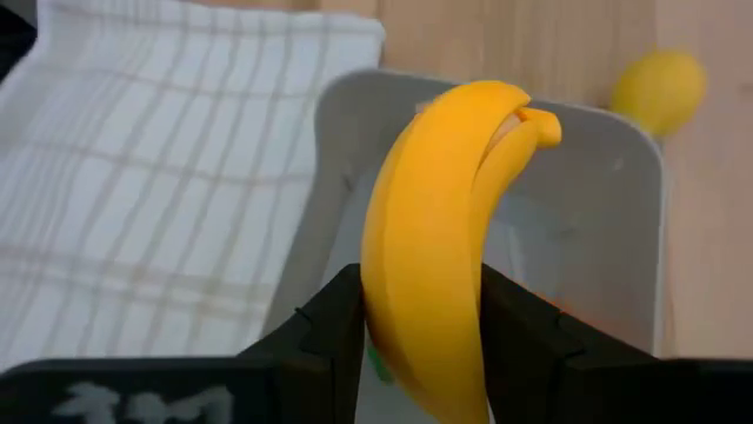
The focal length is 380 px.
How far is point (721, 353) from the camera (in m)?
0.190
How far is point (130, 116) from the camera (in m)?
0.239
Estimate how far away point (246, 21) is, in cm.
26.0
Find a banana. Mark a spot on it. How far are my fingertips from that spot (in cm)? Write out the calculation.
Where the fingertips would meet: at (414, 280), depth ~ 10.9 cm
Banana: at (441, 236), depth ~ 8.3 cm
Ahead = object depth - fingertip depth = 8.3 - 10.9 = -2.6 cm
Right of the fingertips ~ 0.3 cm
Down from the fingertips ~ -1.4 cm
Straight-line distance = sqrt(ahead**2 + right**2 + down**2) = sqrt((-2.6)**2 + 0.3**2 + (-1.4)**2) = 3.0 cm
